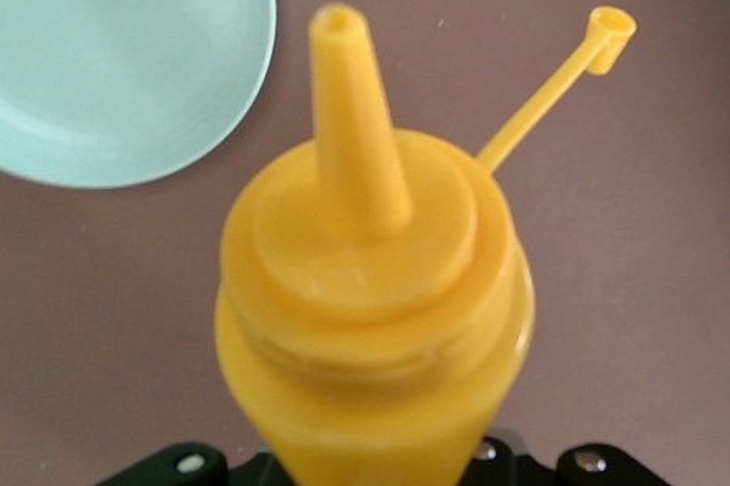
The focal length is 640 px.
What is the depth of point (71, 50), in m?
0.340
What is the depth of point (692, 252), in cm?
45.8
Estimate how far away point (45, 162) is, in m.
0.343
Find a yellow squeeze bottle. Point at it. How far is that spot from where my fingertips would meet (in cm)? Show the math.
Where the fingertips would meet: pixel (405, 402), depth ≈ 16.4 cm
Yellow squeeze bottle: pixel (374, 307), depth ≈ 9.2 cm
Ahead = object depth - fingertip depth = 9.2 - 16.4 = -7.2 cm
Right of the fingertips ≈ 0.0 cm
Down from the fingertips ≈ -4.0 cm
Distance = sqrt(ahead^2 + right^2 + down^2) = sqrt((-7.2)^2 + 0.0^2 + (-4.0)^2) = 8.2 cm
